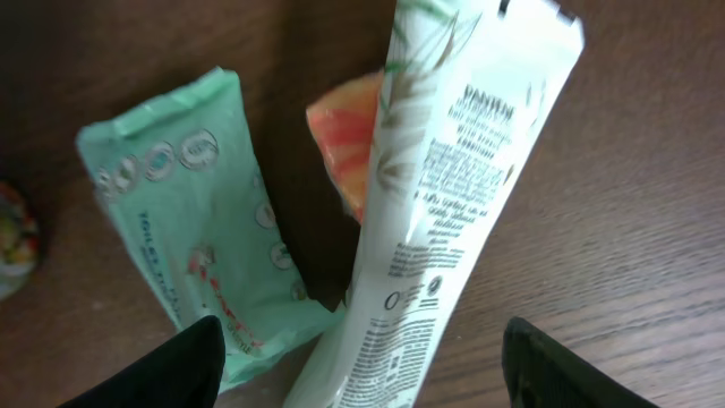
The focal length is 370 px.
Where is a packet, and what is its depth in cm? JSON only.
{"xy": [170, 160], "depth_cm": 13.8}
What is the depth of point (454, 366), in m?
0.17
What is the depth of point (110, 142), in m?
0.14
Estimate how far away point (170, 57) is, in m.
0.17
